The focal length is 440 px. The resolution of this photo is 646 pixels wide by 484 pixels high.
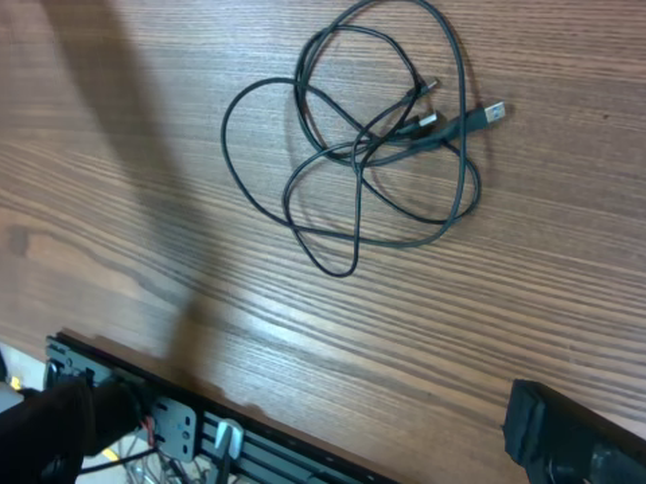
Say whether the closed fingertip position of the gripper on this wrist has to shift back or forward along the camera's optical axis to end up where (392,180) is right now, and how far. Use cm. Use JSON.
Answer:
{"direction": "forward", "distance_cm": 25.7}

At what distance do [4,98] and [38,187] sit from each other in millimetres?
120

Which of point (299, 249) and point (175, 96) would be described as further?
point (175, 96)

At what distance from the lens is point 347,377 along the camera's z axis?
0.395 meters

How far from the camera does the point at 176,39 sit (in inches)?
16.19

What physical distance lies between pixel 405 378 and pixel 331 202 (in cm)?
16.3

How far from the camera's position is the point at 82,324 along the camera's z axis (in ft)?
1.736

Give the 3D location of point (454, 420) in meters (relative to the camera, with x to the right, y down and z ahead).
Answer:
(0.108, 0.147, 0.362)

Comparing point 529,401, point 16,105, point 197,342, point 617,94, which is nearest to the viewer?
point 529,401

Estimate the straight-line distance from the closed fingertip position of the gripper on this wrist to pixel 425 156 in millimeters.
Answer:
277

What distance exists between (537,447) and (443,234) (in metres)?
0.265

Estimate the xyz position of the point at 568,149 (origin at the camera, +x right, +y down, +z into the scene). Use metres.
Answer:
(0.167, -0.063, 0.302)

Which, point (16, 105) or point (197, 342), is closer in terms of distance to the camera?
point (197, 342)

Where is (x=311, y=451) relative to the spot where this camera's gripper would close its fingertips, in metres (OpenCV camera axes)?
(-0.007, 0.163, 0.315)

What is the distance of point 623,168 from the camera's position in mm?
291

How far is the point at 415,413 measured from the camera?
0.375m

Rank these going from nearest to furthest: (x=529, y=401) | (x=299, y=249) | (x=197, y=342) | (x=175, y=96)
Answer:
1. (x=529, y=401)
2. (x=299, y=249)
3. (x=175, y=96)
4. (x=197, y=342)

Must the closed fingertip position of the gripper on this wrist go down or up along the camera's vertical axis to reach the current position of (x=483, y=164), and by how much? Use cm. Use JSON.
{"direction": "up", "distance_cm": 9.1}

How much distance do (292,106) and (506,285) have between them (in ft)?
0.740

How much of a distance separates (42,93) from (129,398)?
365 millimetres

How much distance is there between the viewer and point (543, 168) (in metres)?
0.310

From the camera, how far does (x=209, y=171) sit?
0.419m

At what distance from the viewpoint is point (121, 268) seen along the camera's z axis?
48.6 centimetres

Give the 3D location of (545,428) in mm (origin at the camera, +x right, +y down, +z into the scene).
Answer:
(43, 36, 85)

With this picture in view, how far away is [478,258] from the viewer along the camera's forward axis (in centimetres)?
33.6

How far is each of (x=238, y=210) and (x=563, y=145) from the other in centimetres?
27.0

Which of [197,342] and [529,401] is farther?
[197,342]
